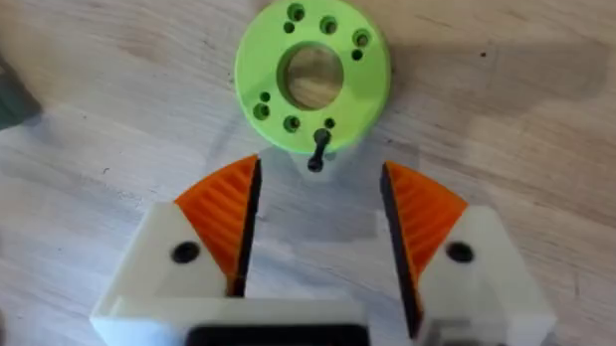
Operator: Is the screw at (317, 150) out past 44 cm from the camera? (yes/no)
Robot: no
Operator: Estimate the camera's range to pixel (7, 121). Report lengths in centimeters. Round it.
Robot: 24 cm
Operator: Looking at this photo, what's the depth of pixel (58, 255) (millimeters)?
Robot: 277 mm
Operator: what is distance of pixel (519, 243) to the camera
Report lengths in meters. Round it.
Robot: 0.22 m
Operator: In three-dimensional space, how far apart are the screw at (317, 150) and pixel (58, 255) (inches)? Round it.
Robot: 9 in
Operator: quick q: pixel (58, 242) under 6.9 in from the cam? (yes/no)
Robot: no
